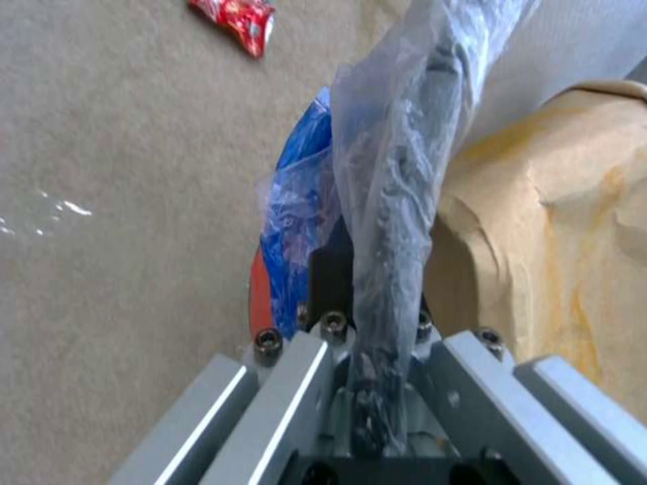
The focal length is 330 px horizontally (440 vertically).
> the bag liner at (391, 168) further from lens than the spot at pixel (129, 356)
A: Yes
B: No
B
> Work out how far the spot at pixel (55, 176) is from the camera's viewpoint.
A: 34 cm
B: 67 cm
A
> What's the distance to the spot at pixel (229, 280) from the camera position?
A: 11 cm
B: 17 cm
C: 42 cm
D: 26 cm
C
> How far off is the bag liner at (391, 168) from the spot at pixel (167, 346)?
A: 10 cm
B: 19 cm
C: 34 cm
C
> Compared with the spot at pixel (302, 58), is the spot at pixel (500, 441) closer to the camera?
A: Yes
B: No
A
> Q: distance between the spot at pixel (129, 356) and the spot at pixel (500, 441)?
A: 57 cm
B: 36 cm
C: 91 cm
B
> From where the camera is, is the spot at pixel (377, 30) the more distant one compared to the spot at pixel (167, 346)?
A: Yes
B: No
A
